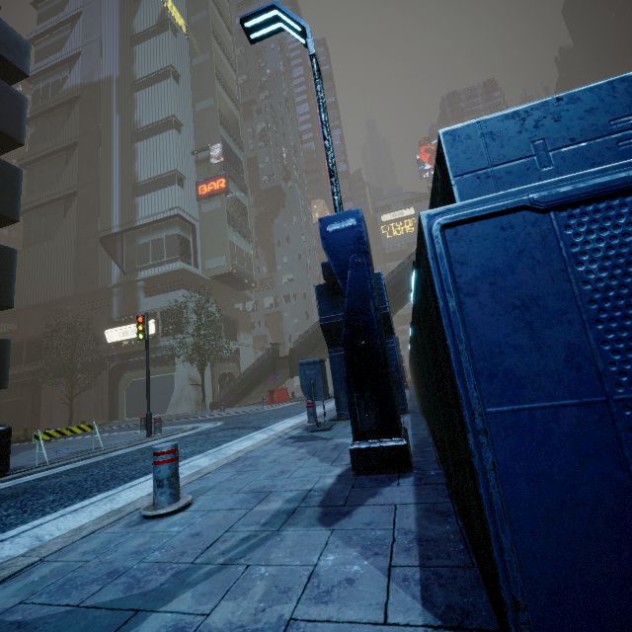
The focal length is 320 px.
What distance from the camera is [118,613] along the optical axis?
161 cm

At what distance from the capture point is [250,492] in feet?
10.7

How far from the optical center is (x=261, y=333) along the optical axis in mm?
46531

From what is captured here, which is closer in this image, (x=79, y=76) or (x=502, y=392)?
(x=502, y=392)

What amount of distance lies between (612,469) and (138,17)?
51.0 meters

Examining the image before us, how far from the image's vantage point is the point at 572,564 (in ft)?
3.29

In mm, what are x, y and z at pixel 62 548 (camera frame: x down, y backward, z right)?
(1831, -2488, -1995)

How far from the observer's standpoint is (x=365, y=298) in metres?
3.65

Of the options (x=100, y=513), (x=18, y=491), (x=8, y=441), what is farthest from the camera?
(x=8, y=441)

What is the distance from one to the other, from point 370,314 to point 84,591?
3111 mm

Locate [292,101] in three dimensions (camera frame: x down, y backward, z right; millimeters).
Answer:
(-40441, -59500, -4370)

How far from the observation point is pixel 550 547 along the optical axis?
3.37ft

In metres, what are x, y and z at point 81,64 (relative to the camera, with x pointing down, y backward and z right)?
(-28.38, -35.69, -26.49)

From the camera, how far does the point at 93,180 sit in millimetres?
32000

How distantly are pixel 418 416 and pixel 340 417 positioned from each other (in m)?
1.91

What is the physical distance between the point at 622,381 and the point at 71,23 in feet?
197

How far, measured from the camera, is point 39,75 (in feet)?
125

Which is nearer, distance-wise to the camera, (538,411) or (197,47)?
(538,411)

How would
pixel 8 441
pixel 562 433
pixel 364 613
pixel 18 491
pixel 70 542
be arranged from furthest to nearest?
pixel 8 441 → pixel 18 491 → pixel 70 542 → pixel 364 613 → pixel 562 433

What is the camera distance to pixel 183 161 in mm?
30531

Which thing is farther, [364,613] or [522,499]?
[364,613]

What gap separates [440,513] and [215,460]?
4080 mm

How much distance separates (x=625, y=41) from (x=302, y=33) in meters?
99.7
